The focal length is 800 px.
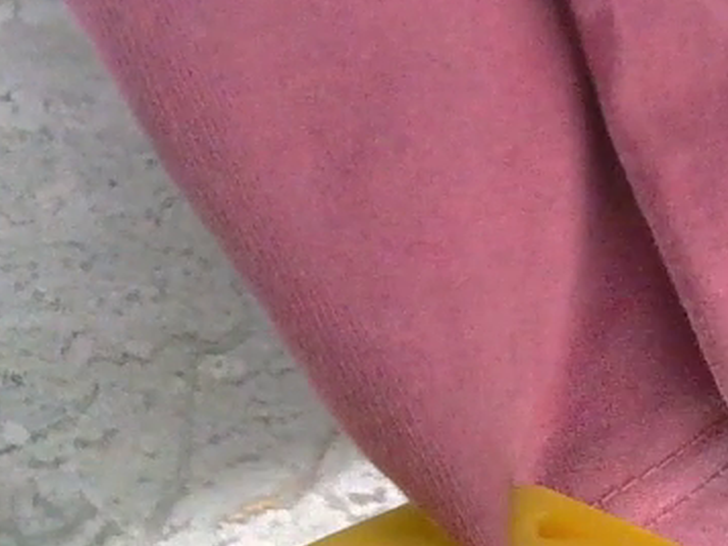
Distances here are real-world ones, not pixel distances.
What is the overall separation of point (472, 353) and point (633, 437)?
3.9 centimetres

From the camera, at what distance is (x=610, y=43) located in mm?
136

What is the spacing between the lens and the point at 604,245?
0.475ft

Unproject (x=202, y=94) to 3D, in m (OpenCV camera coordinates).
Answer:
(-0.021, -0.024, 0.109)

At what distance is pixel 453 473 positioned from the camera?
8.4 cm

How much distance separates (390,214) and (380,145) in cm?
1.1

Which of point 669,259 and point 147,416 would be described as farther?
point 669,259

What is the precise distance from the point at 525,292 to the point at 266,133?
0.176 ft

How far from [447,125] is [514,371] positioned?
44 millimetres

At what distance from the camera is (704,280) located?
140mm

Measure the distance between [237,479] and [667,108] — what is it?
9.6 cm

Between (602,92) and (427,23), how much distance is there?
35 millimetres

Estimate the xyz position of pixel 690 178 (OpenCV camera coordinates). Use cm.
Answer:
(5.9, -1.7, 13.8)

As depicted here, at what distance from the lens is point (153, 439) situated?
0.397ft

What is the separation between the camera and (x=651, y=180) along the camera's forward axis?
138mm

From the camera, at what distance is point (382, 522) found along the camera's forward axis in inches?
3.21

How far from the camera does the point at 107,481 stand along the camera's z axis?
119mm

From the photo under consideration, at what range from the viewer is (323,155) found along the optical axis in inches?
4.68

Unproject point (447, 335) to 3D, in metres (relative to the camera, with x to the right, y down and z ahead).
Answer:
(0.014, 0.010, 0.132)

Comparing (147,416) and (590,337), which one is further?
(590,337)
